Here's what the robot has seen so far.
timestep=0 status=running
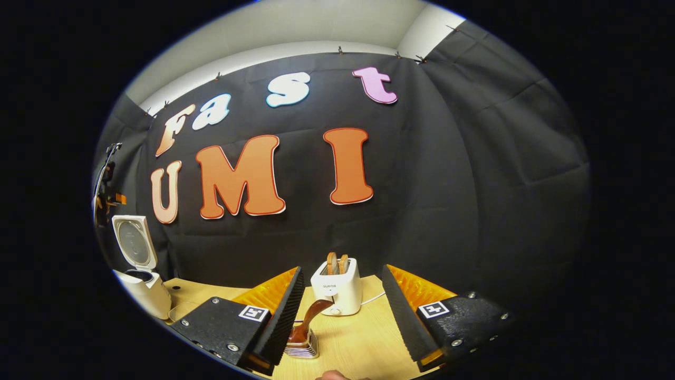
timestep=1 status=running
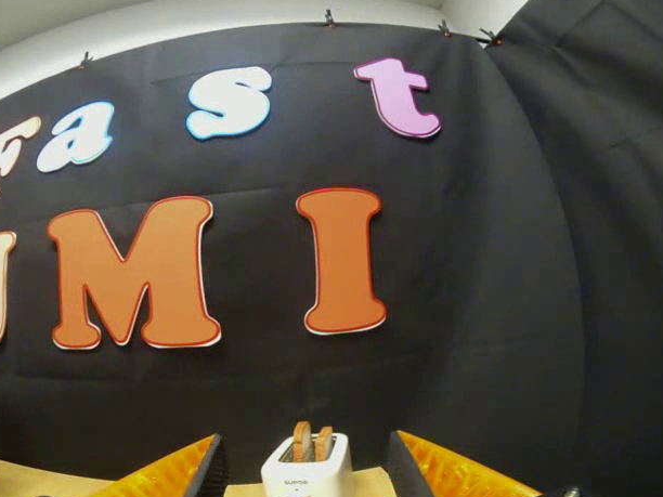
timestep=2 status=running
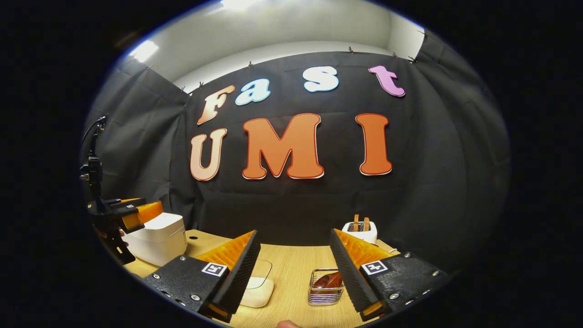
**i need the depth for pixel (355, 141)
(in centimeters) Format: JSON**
{"value_cm": 56.7}

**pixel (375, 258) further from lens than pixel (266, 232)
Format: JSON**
{"value": false}

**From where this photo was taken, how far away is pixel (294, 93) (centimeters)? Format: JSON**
{"value_cm": 65.7}

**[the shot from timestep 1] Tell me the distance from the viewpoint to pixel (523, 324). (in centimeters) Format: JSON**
{"value_cm": 62.1}

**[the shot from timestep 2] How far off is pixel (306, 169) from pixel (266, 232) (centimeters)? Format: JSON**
{"value_cm": 37.9}

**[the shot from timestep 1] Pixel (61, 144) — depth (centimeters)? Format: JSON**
{"value_cm": 62.0}

